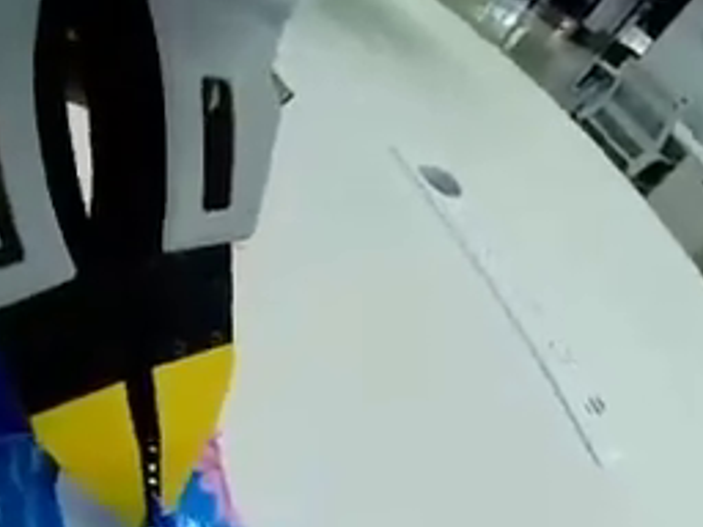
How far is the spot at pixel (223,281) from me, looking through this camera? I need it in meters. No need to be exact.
0.11
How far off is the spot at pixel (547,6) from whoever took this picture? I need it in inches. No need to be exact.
227
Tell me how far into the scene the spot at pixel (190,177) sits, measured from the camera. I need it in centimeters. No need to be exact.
10
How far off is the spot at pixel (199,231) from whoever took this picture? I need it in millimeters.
108
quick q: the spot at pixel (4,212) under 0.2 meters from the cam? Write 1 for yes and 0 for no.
1
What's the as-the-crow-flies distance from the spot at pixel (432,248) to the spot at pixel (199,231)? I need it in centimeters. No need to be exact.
29
